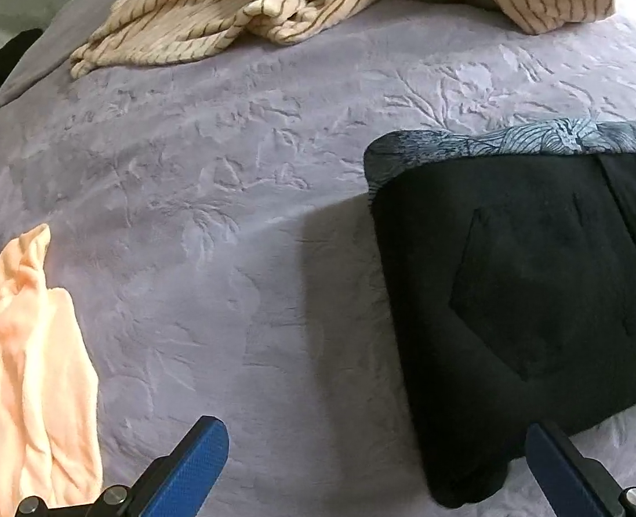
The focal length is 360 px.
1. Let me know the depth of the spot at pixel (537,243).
7.0 inches
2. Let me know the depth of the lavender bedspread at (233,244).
10.6 inches
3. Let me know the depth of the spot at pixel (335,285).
9.5 inches
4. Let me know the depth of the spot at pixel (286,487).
7.8 inches
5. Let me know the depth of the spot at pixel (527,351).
6.2 inches
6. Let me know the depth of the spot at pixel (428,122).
10.8 inches
